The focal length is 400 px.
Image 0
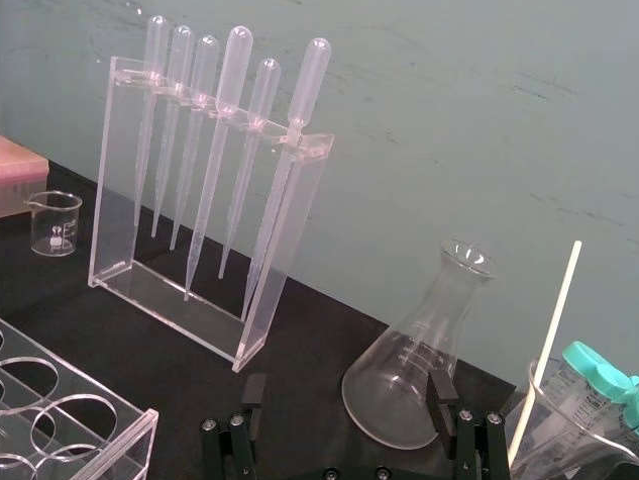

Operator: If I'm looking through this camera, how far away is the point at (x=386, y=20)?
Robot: 0.582 meters.
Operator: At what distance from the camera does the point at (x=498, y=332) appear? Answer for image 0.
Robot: 0.646 meters.
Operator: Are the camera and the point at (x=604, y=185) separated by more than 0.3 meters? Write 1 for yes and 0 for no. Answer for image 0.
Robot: 1
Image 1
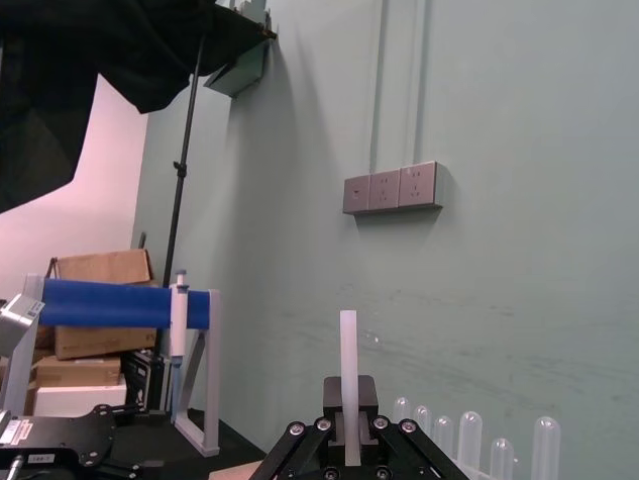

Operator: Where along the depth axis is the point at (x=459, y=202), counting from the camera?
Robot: 0.778 meters.
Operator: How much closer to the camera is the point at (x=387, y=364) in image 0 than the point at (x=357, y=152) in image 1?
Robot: 0.739 meters.
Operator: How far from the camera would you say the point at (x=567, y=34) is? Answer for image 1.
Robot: 0.665 meters.
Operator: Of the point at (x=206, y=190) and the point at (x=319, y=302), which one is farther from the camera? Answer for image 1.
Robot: The point at (x=206, y=190).
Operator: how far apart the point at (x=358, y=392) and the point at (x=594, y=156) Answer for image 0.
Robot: 0.472 meters.
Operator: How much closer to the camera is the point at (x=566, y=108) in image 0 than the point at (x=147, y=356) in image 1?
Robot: 1.147 meters.
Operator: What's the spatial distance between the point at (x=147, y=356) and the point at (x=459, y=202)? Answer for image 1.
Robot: 1.460 meters.
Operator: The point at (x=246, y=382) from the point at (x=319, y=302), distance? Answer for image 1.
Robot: 0.441 meters.
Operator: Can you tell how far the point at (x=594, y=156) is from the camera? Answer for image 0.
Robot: 0.531 meters.
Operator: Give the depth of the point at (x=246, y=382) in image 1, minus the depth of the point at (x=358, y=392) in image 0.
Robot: 0.979 meters.
